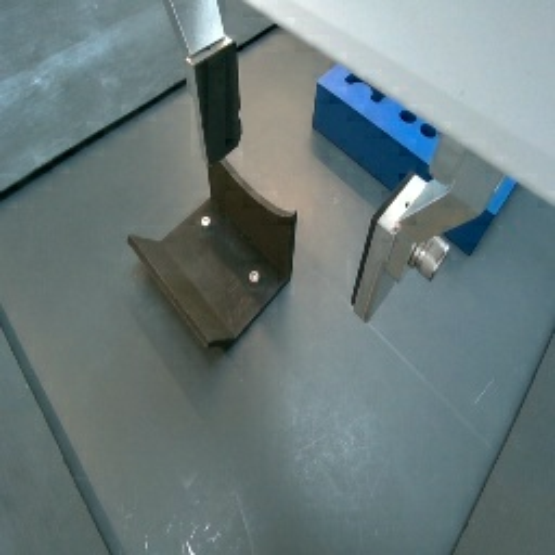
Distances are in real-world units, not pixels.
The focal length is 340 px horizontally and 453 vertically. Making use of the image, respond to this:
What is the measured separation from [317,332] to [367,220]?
12.6 centimetres

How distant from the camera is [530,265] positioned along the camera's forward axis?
359 mm

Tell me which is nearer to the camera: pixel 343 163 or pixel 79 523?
pixel 79 523

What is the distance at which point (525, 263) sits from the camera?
14.18 inches

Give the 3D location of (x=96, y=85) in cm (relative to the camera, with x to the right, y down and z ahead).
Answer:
(-22.4, -18.4, 42.9)

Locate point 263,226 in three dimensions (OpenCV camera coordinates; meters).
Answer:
(-0.008, -0.037, 0.325)

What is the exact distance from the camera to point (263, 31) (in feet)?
1.802

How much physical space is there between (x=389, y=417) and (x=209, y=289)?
18.6 cm

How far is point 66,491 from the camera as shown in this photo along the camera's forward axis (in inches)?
9.56

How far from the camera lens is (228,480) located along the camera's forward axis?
0.265 meters

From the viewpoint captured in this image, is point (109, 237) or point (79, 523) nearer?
point (79, 523)

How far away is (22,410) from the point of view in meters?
0.265

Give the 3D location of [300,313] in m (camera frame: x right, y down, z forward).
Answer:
(0.028, 0.026, 0.331)

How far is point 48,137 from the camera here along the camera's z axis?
0.405 meters

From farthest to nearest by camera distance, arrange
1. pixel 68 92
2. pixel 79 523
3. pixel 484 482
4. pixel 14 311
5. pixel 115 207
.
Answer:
pixel 68 92 > pixel 115 207 > pixel 14 311 > pixel 484 482 > pixel 79 523

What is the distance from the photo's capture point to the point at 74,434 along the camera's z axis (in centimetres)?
27.7

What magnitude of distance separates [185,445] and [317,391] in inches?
4.59

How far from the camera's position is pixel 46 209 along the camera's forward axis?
1.257 ft

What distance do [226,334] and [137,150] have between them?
24.0 cm

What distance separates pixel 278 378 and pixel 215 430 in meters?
0.063

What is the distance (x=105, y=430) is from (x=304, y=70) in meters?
0.445

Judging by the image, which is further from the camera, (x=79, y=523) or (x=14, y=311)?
(x=14, y=311)

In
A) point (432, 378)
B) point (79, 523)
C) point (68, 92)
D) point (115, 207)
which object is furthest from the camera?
point (68, 92)
